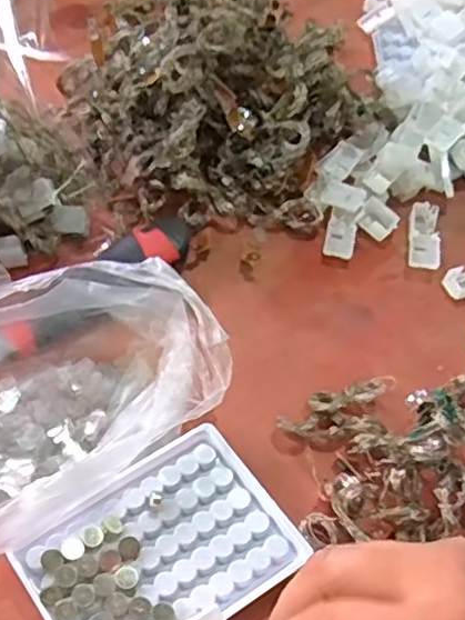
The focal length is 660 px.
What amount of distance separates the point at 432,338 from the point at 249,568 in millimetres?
207

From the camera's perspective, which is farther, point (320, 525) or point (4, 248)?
point (4, 248)

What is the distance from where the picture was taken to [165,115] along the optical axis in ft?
1.61

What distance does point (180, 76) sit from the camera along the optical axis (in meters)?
0.47

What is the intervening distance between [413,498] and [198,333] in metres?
0.15

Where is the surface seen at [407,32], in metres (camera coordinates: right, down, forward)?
(0.140, -0.217, 0.612)

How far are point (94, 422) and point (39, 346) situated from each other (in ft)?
0.21

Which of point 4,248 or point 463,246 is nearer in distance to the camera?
point 4,248

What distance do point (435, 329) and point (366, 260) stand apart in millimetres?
68

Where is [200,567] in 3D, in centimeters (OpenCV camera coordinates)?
(-1.6, 13.0, 31.5)

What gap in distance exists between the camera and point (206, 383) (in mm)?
365

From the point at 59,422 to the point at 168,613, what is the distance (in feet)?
0.44

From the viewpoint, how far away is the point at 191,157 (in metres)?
0.48

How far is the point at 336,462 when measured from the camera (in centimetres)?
37.5

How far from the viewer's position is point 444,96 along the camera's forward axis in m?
0.54

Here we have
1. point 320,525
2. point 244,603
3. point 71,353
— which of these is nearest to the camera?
point 244,603

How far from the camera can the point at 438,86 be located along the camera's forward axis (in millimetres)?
545

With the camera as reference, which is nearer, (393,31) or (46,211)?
(46,211)

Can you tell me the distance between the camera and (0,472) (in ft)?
1.13

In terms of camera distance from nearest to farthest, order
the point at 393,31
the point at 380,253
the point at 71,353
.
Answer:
the point at 71,353
the point at 380,253
the point at 393,31

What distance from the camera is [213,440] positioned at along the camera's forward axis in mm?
359

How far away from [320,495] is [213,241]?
19.3 centimetres

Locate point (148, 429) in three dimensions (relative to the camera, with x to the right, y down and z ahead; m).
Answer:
(-0.044, 0.063, 0.337)
